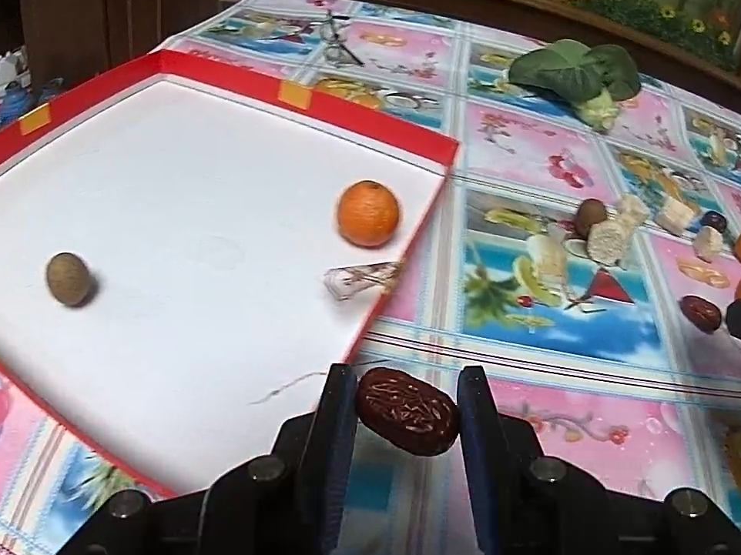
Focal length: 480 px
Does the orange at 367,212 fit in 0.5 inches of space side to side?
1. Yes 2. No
2
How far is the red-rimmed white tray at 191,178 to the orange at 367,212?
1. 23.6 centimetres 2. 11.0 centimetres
2
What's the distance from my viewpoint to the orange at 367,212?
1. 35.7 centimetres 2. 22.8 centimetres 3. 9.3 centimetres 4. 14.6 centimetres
2
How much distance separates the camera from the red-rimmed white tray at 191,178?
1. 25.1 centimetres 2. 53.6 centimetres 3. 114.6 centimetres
1
